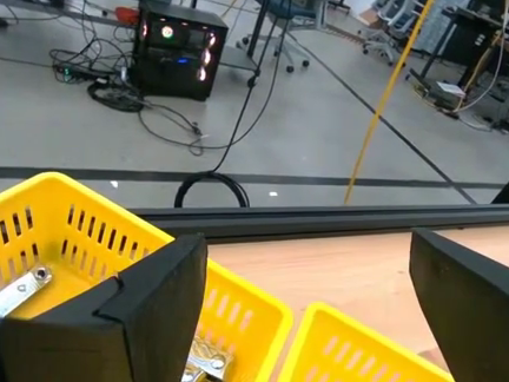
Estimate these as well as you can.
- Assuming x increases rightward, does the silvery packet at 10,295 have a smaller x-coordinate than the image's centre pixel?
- Yes
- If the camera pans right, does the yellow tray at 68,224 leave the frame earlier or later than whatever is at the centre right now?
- Earlier
